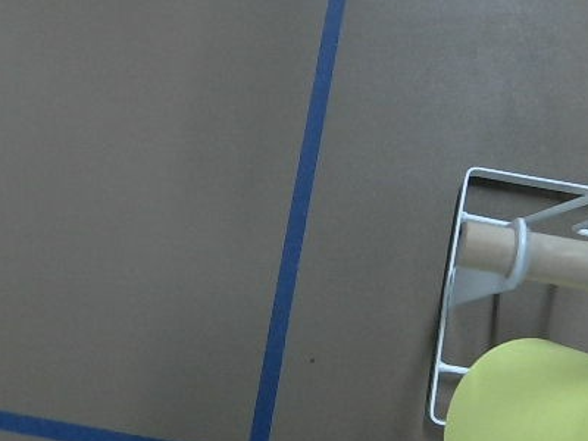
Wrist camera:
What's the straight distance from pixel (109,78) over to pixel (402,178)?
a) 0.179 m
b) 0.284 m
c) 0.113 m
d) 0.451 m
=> a
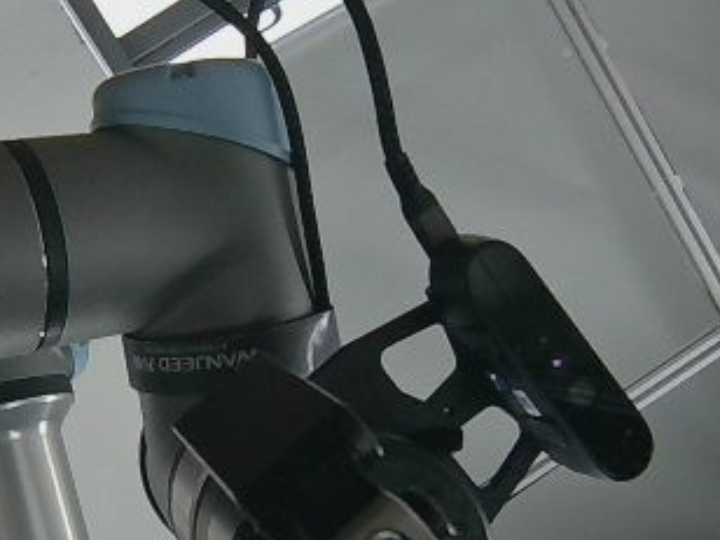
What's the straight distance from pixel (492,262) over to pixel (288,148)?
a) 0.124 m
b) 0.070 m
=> a
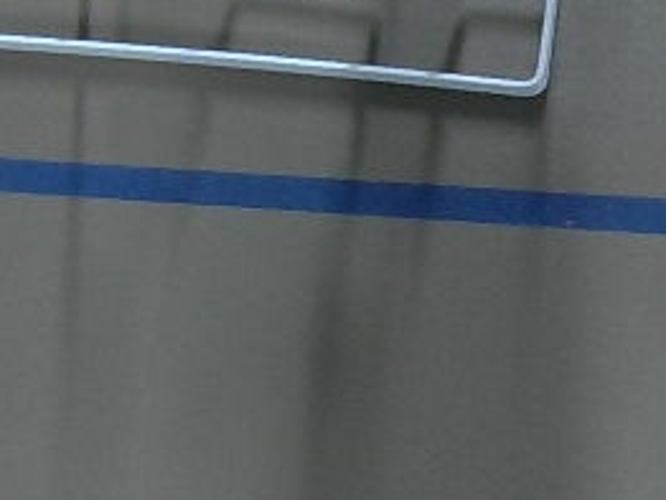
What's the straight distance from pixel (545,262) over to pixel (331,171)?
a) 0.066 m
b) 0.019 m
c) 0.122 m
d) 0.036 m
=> a
